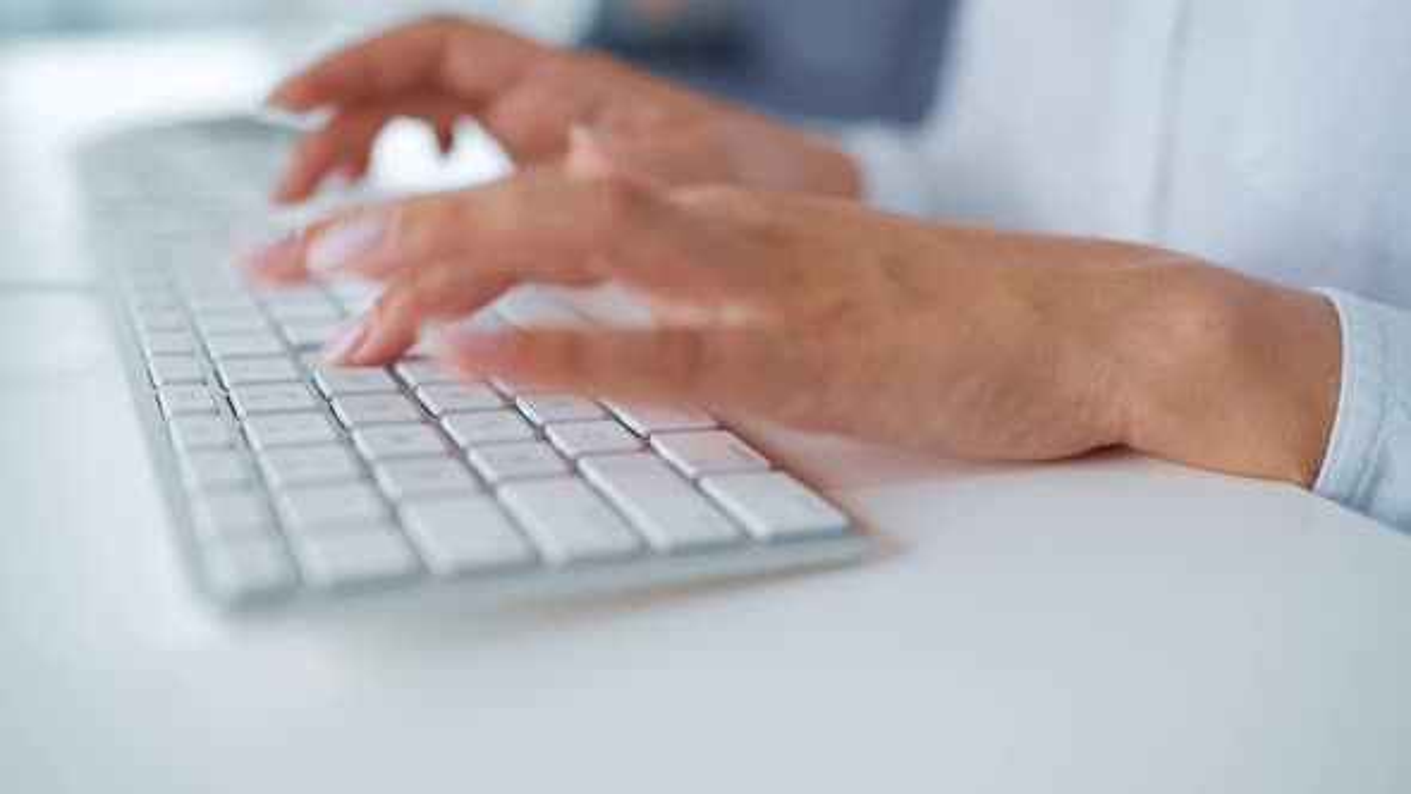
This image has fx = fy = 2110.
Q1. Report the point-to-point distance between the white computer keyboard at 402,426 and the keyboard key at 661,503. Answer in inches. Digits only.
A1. 2.7

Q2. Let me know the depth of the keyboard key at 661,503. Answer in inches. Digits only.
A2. 16.9

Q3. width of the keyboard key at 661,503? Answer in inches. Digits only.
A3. 0.5

